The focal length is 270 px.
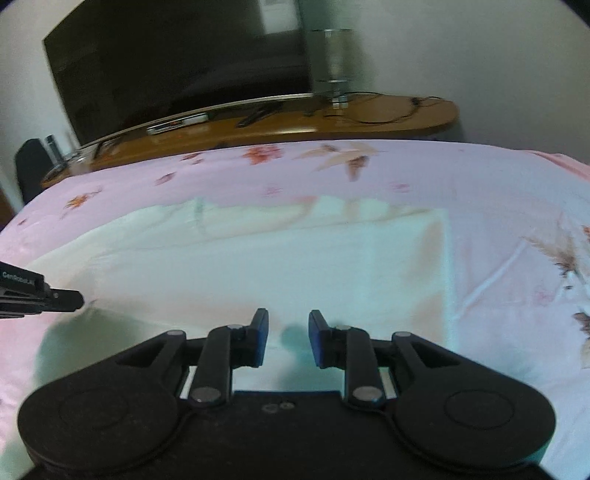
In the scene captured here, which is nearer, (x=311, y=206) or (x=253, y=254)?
(x=253, y=254)

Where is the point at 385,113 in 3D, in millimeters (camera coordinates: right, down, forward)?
(288, -412, 716)

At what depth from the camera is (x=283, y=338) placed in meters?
0.182

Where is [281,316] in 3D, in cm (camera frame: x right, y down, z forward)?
(-0.6, 4.7, 19.5)

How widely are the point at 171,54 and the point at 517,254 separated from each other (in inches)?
40.62

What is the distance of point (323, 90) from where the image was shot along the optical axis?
0.791 meters

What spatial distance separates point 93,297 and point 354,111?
0.806 meters

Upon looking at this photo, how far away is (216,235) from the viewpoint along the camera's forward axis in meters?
0.276

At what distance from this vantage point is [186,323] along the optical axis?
20.1 centimetres

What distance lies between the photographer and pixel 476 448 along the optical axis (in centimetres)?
3.3

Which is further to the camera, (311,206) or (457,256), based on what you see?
(311,206)

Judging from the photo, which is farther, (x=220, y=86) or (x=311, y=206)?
(x=220, y=86)

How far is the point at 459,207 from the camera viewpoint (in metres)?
0.258

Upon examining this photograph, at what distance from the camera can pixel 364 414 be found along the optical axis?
0.167 ft

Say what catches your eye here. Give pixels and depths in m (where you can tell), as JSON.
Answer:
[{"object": "dark television", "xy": [166, 67], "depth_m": 0.724}, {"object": "curved wooden stand", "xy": [405, 115], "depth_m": 0.701}, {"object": "glass cylinder", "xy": [333, 63]}, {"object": "garment", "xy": [295, 259], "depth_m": 0.234}, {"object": "sheet", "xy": [497, 207], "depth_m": 0.249}]

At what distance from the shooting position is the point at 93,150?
42.32 inches

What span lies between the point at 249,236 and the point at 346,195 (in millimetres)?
118

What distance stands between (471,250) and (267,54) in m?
0.775
